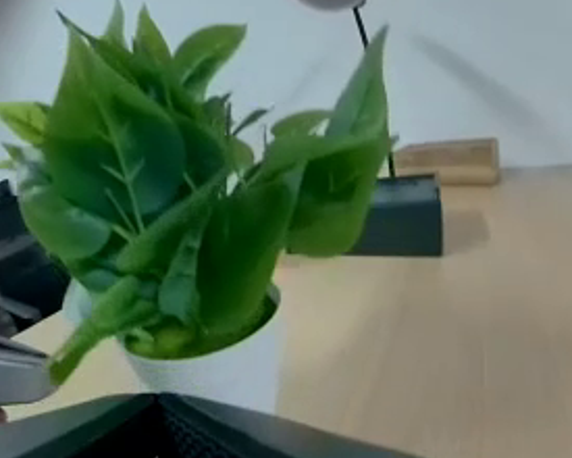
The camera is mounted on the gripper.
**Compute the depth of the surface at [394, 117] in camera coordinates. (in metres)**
Roughly 0.825 metres.

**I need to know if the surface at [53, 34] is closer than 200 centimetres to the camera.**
Yes.

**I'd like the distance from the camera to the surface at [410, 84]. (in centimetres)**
Roughly 77.9 centimetres.

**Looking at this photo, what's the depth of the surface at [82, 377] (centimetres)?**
Roughly 25.1 centimetres.

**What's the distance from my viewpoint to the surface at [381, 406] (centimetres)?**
Roughly 21.5 centimetres.

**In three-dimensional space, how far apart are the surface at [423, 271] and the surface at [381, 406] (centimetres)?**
Roughly 20.0 centimetres.

